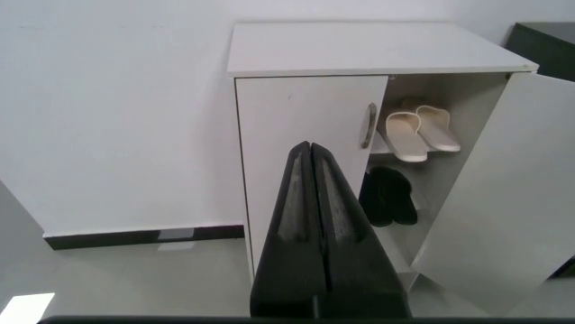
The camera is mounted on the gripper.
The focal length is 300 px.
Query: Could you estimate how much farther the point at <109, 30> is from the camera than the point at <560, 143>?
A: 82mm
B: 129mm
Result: B: 129mm
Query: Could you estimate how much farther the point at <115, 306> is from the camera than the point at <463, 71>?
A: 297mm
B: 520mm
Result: B: 520mm
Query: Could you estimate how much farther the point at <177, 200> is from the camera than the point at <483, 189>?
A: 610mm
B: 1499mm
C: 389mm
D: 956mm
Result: C: 389mm
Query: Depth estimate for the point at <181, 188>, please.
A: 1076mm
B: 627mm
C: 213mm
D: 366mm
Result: A: 1076mm
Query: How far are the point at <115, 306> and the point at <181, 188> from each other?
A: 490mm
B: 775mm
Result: A: 490mm
